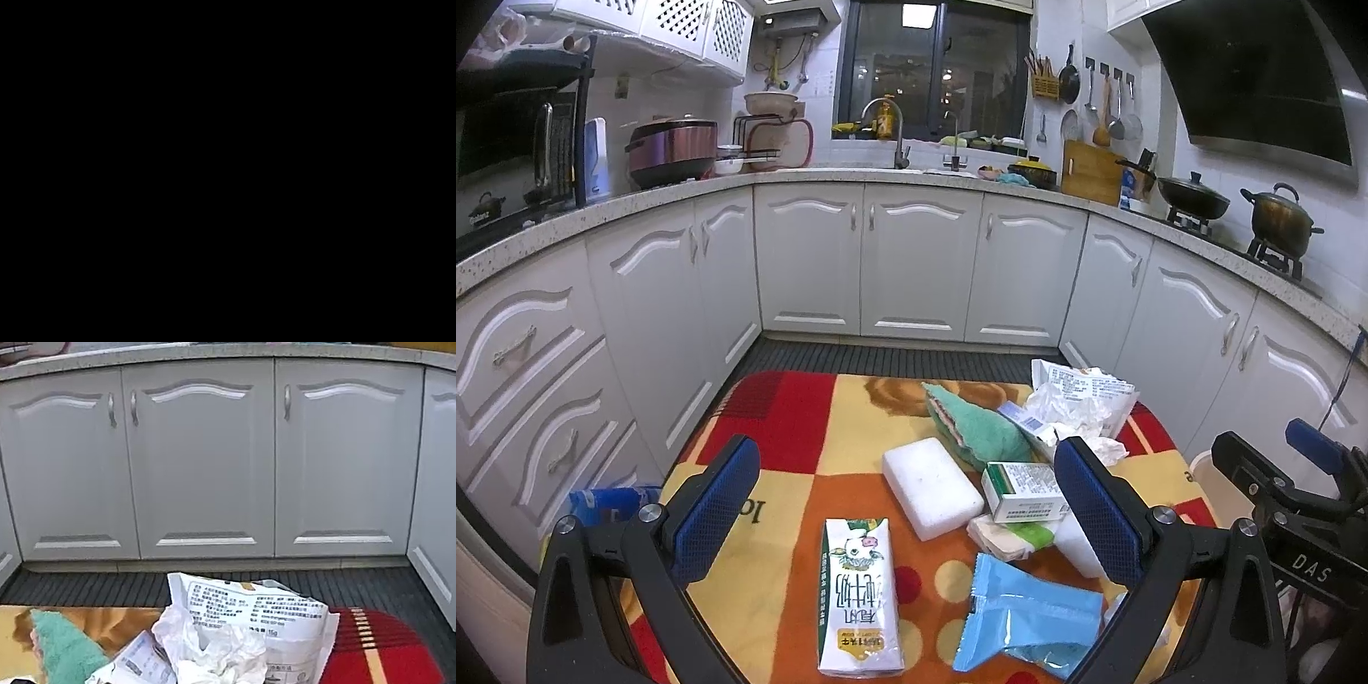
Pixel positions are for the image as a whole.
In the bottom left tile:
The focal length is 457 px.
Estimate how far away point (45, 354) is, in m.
1.727
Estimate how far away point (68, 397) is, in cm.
130.0
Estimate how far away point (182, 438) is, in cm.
136.6
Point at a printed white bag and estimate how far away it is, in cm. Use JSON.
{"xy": [263, 623], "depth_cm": 32.9}
